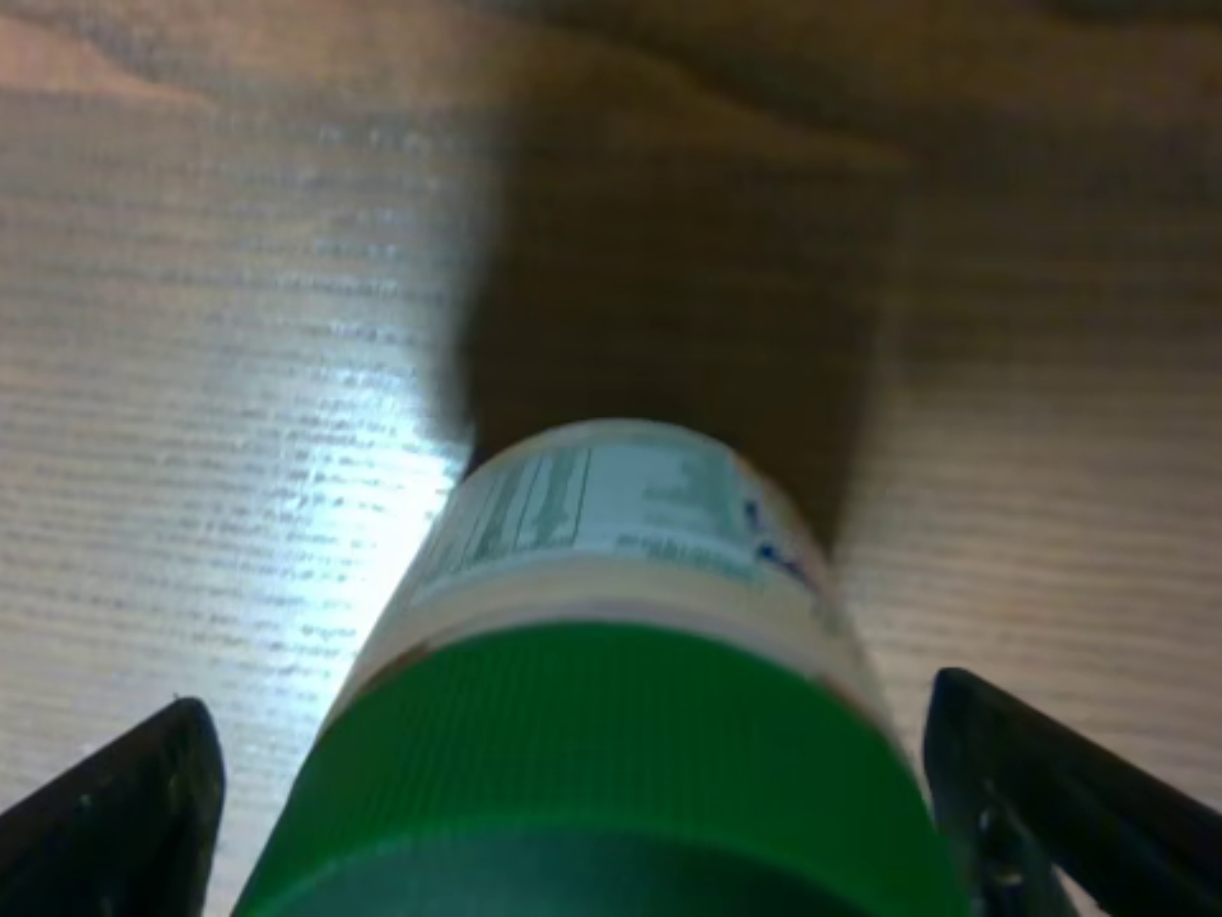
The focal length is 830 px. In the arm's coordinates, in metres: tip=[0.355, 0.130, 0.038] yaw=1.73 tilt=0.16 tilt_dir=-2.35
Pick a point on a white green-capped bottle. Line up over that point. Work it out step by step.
White green-capped bottle: at (612, 742)
Spot straight below the gripper: (581, 576)
Gap right in the picture ≈ 0.007 m
Gap up in the picture ≈ 0.021 m, after correcting for the viewing angle (in raw pixels, the point is below the landing spot)
Picture right, in the arm's axes = (cos(yaw), sin(yaw)) = (cos(1.73), sin(1.73)) = (-0.159, 0.987)
Picture up, in the arm's axes = (-sin(yaw), cos(yaw)) = (-0.987, -0.159)
Move = gap right · picture right + gap up · picture up = 0.007 · (-0.159, 0.987) + 0.021 · (-0.987, -0.159) = (-0.022, 0.004) m
Goal = tip + move = (0.355, 0.130) + (-0.022, 0.004) = (0.333, 0.134) m
Length of the move = √((-0.022)² + 0.004²) = 0.022 m
Lined up before the move (within 0.02 m)? 0.022 ≥ 0.02, so no
